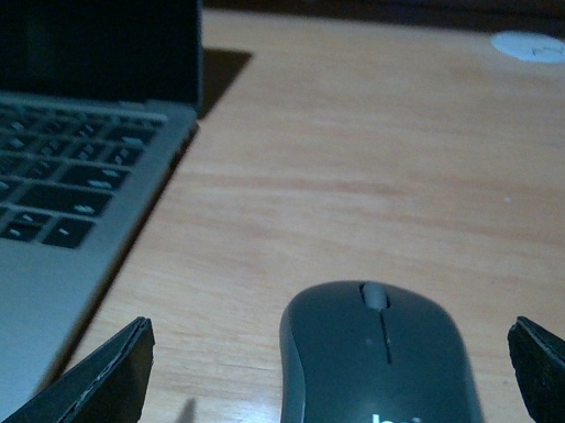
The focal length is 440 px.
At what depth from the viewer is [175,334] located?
6.11 inches

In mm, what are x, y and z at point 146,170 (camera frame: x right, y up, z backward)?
(-64, 19, -210)

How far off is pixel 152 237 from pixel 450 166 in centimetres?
16.2

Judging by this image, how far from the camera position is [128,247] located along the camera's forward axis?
0.611 ft

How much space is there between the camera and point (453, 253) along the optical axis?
0.193 metres

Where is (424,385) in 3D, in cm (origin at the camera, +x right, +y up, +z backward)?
(3.5, -4.2, -10.3)

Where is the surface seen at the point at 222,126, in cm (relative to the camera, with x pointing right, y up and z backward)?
(-3.6, 5.0, -26.6)

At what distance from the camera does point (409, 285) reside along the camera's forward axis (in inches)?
7.06

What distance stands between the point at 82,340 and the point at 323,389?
9.5 centimetres

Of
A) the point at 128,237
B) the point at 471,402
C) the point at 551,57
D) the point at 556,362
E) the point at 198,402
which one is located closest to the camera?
the point at 556,362

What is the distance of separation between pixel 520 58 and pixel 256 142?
0.822 ft

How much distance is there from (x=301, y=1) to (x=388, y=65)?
6.19 inches

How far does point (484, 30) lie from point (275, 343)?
381mm

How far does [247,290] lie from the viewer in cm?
17.3

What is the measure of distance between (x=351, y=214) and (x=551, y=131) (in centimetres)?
16.3

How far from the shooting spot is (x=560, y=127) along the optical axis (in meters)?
0.280

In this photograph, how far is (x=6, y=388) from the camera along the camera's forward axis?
0.128 m

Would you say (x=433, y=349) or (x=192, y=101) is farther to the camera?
(x=192, y=101)

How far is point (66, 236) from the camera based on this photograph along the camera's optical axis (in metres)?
0.175

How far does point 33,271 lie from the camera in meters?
0.162

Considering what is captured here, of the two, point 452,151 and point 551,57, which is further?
point 551,57

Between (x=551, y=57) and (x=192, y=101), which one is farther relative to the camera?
(x=551, y=57)

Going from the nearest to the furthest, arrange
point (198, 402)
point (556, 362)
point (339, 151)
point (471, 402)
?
point (556, 362) < point (471, 402) < point (198, 402) < point (339, 151)
